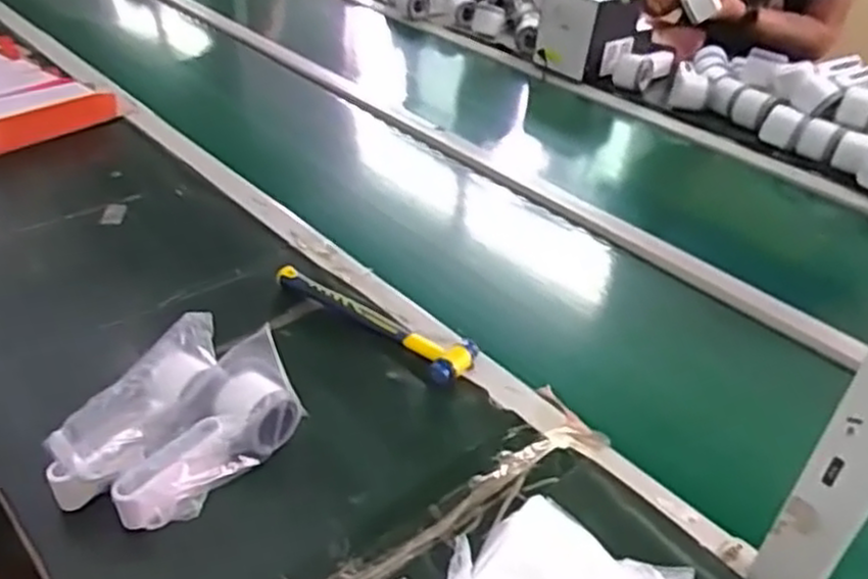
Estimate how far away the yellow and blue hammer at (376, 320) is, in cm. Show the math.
Edges: (277, 281), (474, 367)
Real span parallel to the image plane ≈ 22.5 cm
Span in pixels = √((474 − 277)² + (367 − 281)²) = 215 px
Focal length ≈ 780 px
Depth = focal length × real span ÷ span in pixels = 780 × 22.5 ÷ 215 = 81.6 cm
